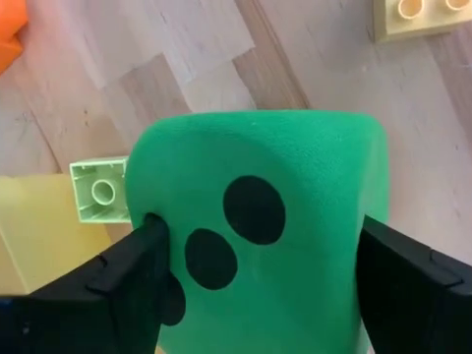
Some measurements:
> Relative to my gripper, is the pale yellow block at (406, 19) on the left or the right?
right
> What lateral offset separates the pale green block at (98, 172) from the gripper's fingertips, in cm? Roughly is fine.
7 centimeters left
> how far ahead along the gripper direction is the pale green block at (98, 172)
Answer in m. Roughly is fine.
0.04 meters
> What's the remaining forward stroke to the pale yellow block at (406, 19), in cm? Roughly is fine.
3 centimeters
